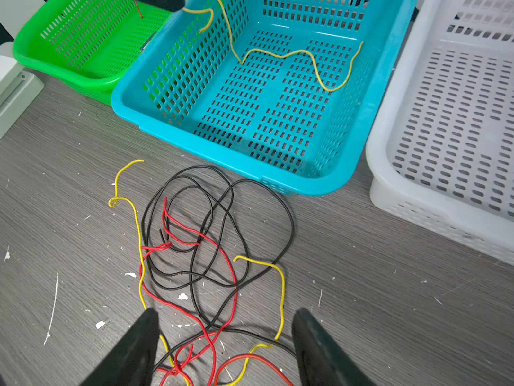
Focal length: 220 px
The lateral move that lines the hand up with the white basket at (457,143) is 269 mm right.
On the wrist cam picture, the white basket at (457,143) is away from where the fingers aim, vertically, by 24 mm up.
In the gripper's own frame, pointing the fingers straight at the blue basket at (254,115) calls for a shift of 35 mm right and 42 mm up.
